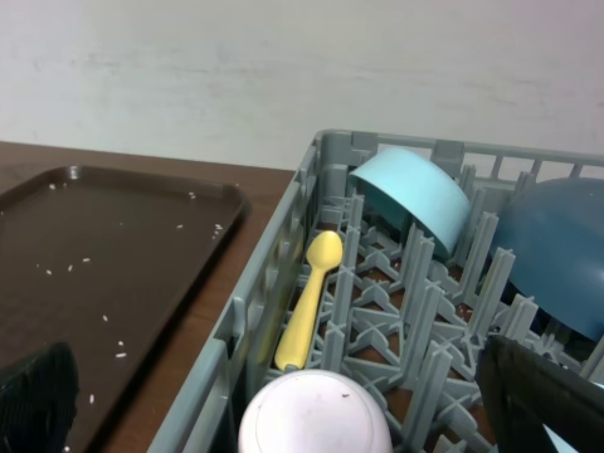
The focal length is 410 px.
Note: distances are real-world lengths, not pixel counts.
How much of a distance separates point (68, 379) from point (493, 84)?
1.858 feet

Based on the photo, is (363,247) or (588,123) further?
(588,123)

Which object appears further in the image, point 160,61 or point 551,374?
point 160,61

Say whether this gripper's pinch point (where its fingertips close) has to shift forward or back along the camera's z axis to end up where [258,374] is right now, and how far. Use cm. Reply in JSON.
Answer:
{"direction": "forward", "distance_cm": 16.9}

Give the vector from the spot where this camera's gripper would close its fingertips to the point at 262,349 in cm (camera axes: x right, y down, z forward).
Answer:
(-1.9, 4.7, 17.4)

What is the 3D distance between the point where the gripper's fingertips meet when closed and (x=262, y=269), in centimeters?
16.0

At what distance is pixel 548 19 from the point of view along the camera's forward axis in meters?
0.49

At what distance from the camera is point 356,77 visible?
0.54 metres

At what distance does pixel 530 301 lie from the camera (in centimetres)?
24.8

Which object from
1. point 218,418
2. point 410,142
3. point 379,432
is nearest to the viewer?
point 379,432

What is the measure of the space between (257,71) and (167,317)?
1.216ft

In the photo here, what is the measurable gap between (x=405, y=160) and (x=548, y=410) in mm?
307

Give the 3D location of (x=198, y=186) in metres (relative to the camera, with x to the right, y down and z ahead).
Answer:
(-0.140, -0.053, 0.540)

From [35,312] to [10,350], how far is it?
1.67 inches

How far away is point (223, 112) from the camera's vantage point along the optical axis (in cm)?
59.2

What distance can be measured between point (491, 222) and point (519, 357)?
280 mm

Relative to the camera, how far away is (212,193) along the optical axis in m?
0.53

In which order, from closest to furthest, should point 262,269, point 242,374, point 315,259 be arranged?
point 242,374
point 262,269
point 315,259

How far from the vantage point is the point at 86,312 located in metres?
0.33

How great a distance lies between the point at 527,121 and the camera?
0.54m

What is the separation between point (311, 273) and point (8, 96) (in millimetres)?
614

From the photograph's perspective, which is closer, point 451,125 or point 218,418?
point 218,418

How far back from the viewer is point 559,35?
1.619ft

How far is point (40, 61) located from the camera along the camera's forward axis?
0.59 meters

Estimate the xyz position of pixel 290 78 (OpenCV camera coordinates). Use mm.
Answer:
(-17, -202, 556)

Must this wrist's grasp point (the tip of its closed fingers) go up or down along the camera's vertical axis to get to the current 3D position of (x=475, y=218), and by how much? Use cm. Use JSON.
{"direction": "up", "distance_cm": 4.3}

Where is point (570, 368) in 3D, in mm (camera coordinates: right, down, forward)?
(196, 104, 314)
